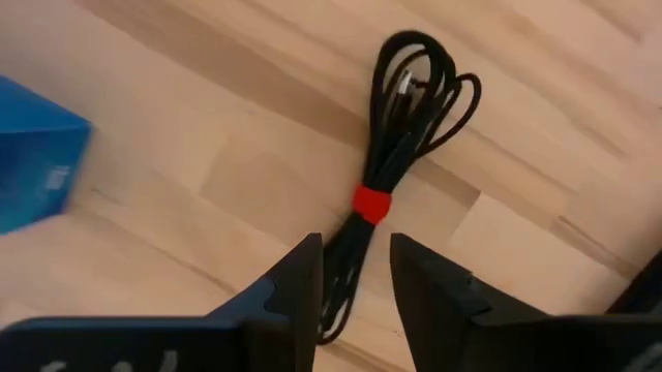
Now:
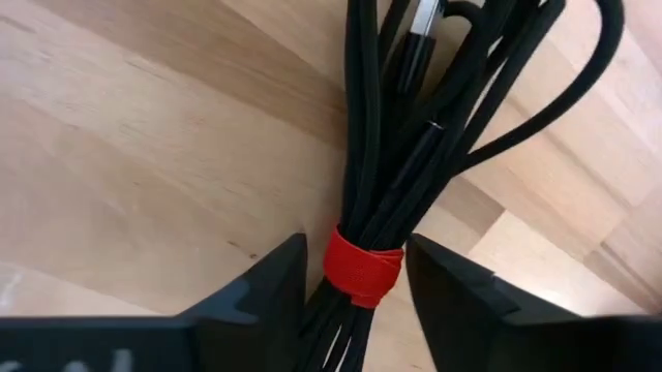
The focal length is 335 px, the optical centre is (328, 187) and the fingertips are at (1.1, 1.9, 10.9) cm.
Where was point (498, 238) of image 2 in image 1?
[480, 213]
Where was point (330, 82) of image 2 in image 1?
[362, 119]
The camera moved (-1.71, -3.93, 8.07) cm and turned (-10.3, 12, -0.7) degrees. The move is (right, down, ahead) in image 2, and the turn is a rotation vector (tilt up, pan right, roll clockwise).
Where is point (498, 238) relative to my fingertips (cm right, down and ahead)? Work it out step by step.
Match in image 1: (480, 213)
Lens distortion: small
With the camera's turn undone = (480, 213) rotated by (10.3, -12, 0.7) degrees = (402, 154)
Shift in x = 402 − 498 = -96 px
Pixels from centre = 402 − 328 = 74 px
Depth = (focal length × move right − pixels from centre × move ahead) ÷ shift = (335 × (-1.71) − 74 × 8.07) ÷ (-96) = (-572.85 − 597.18) ÷ (-96) = -1170.03 ÷ (-96) = 12.2 cm
Right of the camera = (x − centre x) × depth ÷ focal length = (498 − 328) × 12.2 ÷ 335 = 6.2 cm
Down from the camera = (y − centre y) × depth ÷ focal length = (238 − 187) × 12.2 ÷ 335 = 1.9 cm
From the fingertips = (right, down, depth) − fingertips = (6.2, 1.9, 12.2) − (1.1, 1.9, 10.9) = (5.1, 0.0, 1.3) cm
Would the fingertips close on that exact spot? no
